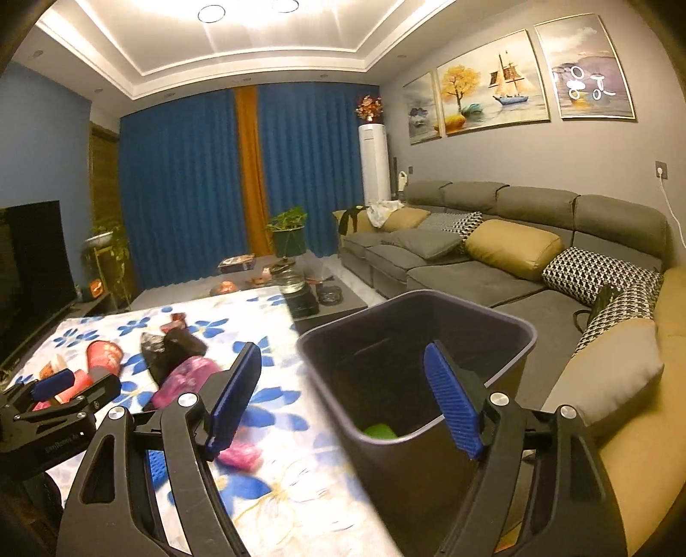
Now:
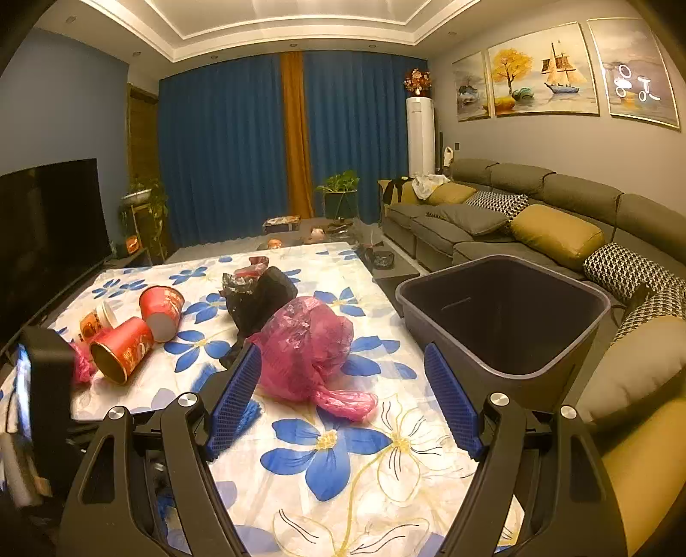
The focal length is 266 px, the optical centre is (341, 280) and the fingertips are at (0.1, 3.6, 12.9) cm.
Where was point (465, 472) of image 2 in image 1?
[339, 526]
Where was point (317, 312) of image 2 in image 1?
[204, 371]
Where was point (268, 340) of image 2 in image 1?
[166, 397]
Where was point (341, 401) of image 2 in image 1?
[229, 451]
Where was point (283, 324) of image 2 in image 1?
[175, 383]
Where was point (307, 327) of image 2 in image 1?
[193, 385]
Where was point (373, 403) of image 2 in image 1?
[256, 455]
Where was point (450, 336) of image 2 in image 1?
[328, 395]
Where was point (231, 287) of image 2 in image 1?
[146, 345]
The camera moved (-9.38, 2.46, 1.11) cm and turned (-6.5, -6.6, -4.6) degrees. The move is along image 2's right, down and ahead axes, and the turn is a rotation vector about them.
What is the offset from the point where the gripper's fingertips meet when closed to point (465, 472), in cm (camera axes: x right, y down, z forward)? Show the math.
Match in image 1: (339, 526)
Lens distortion: too large to triangulate
Estimated depth: about 14.7 cm
Right of the camera: about 9.5 cm
Down from the camera: about 14.8 cm
From the fingertips = (right, down, depth) - fingertips = (9.5, 14.8, 14.7) - (0.1, 3.6, 12.9) = (9.4, 11.2, 1.8) cm
Between the fingers? no
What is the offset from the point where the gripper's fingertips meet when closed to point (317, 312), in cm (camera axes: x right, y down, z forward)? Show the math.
Match in image 1: (204, 371)
Lens distortion: too large to triangulate
Estimated depth: about 23.3 cm
Right of the camera = (x - centre x) * depth / focal length = (317 - 341) * 23.3 / 266 = -2.1 cm
Down from the camera = (y - centre y) * depth / focal length = (312 - 280) * 23.3 / 266 = 2.8 cm
From the fingertips = (right, down, depth) - fingertips = (-2.1, 2.8, 23.3) - (0.1, 3.6, 12.9) = (-2.2, -0.8, 10.4) cm
Between the fingers? no
